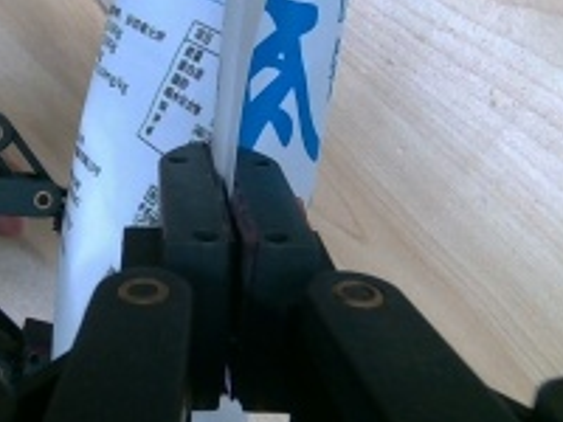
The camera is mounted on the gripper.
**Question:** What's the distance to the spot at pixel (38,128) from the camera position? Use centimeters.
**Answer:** It's about 25.4 centimeters away.

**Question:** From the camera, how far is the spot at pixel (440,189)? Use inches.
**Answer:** Somewhere near 11.1 inches.

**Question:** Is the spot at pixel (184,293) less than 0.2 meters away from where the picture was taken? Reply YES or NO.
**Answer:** YES

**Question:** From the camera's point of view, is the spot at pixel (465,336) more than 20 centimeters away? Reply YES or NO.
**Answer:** YES

